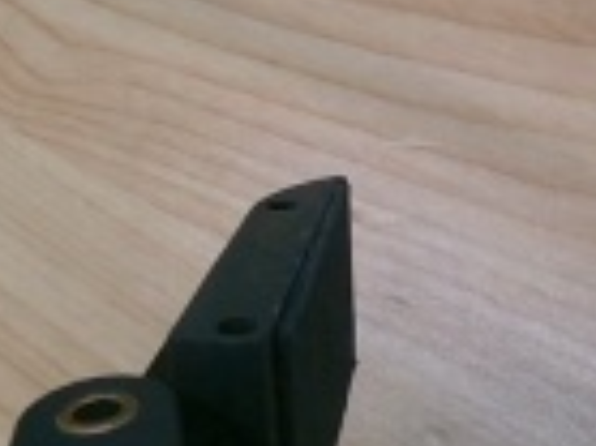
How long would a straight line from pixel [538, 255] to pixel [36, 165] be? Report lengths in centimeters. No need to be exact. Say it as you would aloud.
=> eight centimetres
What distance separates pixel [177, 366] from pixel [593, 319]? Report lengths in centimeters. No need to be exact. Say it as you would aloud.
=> seven centimetres
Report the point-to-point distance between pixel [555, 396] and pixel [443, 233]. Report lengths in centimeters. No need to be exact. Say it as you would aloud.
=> three centimetres
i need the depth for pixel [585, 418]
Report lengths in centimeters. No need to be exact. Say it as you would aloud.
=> twelve centimetres
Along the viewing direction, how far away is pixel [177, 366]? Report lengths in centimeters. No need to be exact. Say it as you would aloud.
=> seven centimetres
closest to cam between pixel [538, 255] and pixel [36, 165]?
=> pixel [538, 255]
